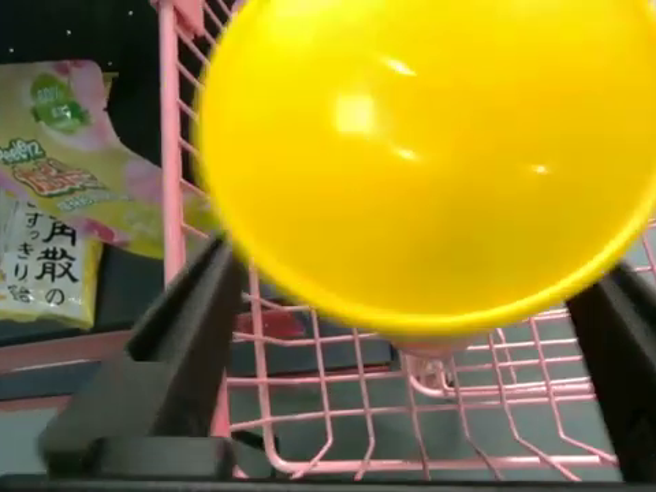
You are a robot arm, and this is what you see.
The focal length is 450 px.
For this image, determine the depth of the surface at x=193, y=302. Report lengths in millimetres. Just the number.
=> 96
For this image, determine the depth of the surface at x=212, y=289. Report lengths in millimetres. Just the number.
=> 98
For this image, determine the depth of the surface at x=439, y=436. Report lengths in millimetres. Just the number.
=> 764
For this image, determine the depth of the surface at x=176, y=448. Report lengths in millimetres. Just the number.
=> 67
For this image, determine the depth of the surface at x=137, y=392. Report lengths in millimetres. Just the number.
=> 77
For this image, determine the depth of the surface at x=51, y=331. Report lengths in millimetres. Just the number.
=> 463
